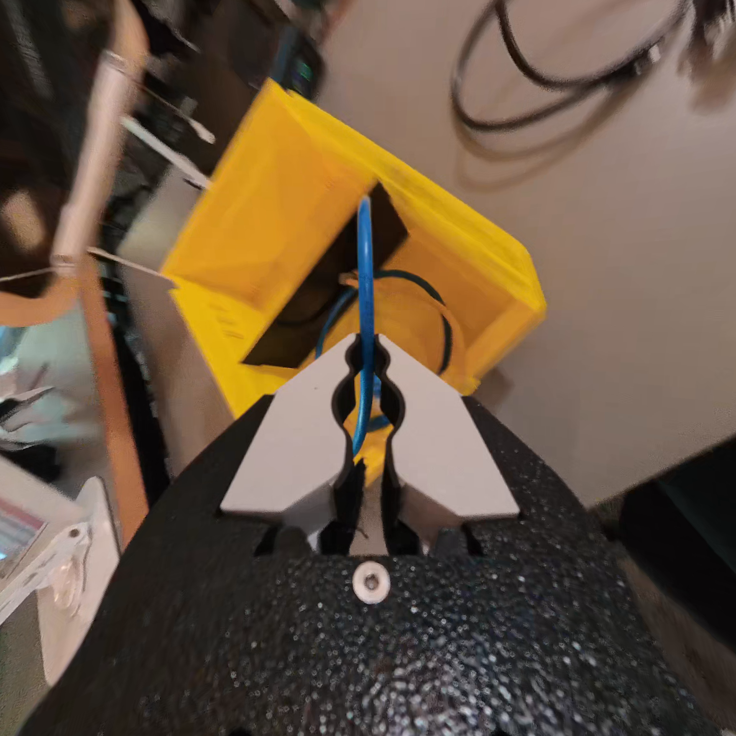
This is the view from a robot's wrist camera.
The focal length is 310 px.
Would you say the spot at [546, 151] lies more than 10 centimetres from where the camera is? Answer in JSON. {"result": true}
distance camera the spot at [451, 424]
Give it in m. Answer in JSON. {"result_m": 0.084}
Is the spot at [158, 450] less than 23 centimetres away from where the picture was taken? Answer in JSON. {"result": false}
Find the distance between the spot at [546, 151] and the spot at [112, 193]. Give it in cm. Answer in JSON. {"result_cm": 283.2}
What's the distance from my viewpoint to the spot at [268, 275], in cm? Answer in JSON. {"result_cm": 39.1}
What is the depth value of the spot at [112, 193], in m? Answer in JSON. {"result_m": 2.106}
